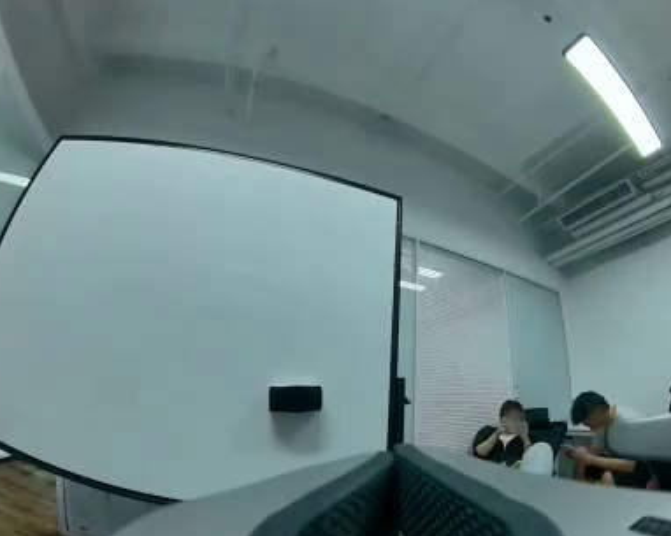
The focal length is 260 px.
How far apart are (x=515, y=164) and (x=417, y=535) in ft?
10.92

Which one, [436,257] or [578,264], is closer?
[436,257]

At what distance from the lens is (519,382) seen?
1944mm

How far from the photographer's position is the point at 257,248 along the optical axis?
2.165 ft

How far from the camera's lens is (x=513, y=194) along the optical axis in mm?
2870

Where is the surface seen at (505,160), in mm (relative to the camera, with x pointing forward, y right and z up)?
(2470, 1757, 1244)

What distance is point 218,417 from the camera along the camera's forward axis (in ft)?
1.58

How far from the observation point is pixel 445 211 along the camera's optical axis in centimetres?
248.2

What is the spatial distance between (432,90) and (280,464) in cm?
267.1

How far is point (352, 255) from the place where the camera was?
710 mm

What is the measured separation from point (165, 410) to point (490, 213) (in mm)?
3269

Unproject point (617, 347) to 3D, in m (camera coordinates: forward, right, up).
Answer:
(1.840, 3.123, -0.761)

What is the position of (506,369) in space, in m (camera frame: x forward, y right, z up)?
(1.963, 1.551, -0.905)

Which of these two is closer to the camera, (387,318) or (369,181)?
(387,318)

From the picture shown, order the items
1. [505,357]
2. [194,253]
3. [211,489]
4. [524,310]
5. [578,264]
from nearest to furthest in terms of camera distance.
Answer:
[211,489] < [194,253] < [505,357] < [524,310] < [578,264]

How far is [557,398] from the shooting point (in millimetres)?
2014

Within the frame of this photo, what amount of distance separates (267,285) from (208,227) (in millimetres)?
213

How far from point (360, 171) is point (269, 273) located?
6.262 feet

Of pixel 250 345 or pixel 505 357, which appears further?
pixel 505 357

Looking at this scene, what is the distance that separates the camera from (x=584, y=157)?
2060mm

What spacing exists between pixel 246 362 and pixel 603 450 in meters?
2.44

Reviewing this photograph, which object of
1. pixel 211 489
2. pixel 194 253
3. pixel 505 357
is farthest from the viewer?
pixel 505 357

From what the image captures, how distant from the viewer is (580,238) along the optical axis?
8.023 ft
